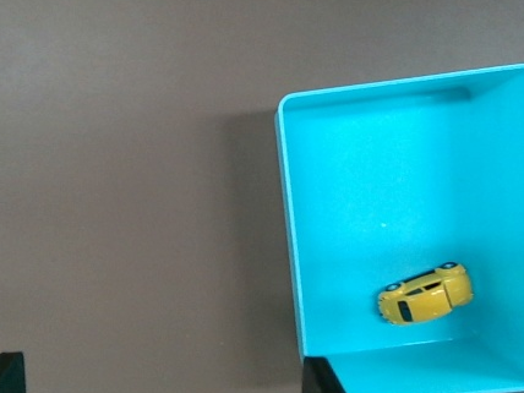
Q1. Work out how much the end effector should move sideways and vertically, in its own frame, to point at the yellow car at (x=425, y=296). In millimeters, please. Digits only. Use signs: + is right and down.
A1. (266, 96)

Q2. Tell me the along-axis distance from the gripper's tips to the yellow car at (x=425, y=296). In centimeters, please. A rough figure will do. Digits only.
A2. 35

